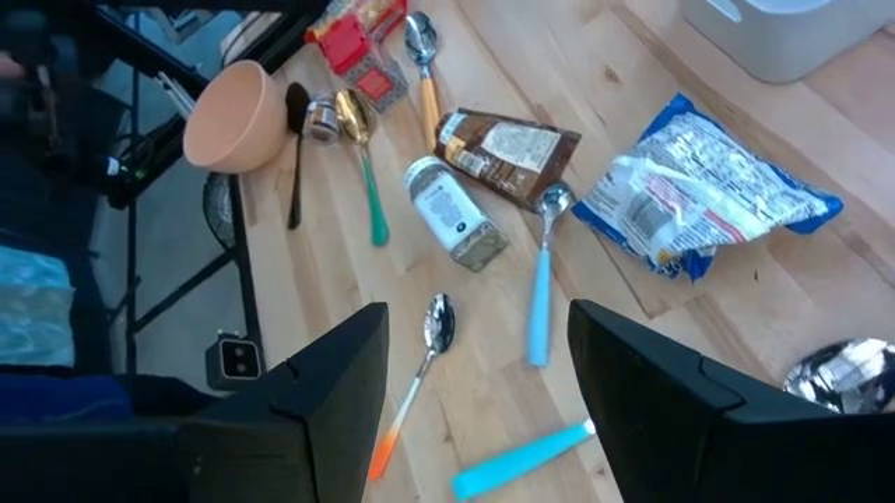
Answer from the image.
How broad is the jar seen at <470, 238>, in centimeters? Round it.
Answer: 4 centimeters
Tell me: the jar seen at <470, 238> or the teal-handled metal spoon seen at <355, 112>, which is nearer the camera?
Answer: the jar
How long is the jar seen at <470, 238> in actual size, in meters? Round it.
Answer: 0.11 meters
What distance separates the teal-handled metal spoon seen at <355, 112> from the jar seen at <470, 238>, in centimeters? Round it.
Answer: 24 centimeters
